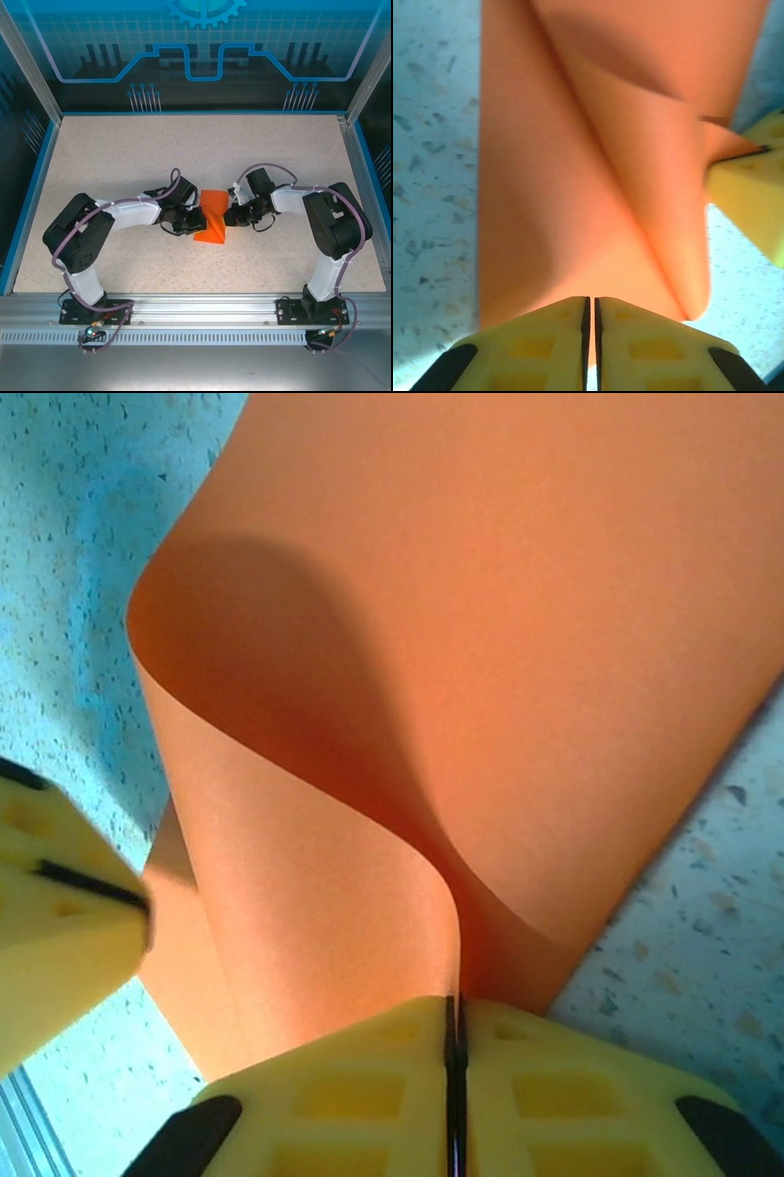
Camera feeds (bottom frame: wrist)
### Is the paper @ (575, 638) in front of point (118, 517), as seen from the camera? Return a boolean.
True

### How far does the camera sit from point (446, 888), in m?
Around 0.089 meters.

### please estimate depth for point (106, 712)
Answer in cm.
Around 17.4 centimeters.

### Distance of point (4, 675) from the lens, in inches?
Around 9.3 inches.

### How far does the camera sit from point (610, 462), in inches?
Around 2.6 inches.

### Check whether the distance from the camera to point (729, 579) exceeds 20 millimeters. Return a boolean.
True

